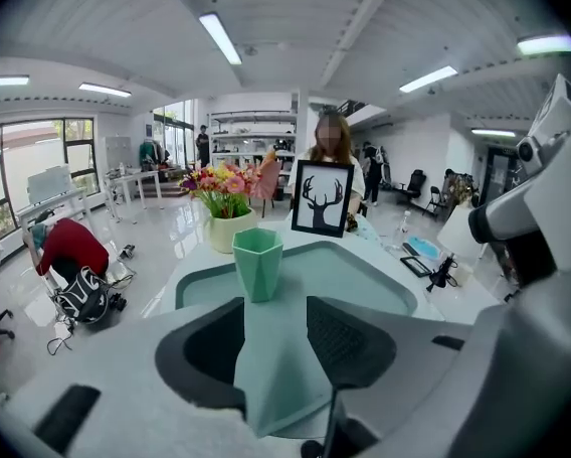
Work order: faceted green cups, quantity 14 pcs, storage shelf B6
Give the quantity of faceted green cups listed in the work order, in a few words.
14 pcs

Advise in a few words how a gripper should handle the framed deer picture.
Grip the frame's edge gently, keeping it upright.

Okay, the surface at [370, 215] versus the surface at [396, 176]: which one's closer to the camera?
The surface at [370, 215]

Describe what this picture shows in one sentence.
A gripper reaches over a table with a green tray, a green faceted cup and a pot of colorful flowers, while a person behind it stands by a framed deer silhouette in a bright, white workspace.

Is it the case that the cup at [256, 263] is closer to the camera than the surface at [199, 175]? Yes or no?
Yes

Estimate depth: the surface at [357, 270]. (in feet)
1.0 feet

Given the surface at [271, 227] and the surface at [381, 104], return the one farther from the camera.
The surface at [381, 104]

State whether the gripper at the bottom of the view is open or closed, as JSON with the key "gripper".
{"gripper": "open"}

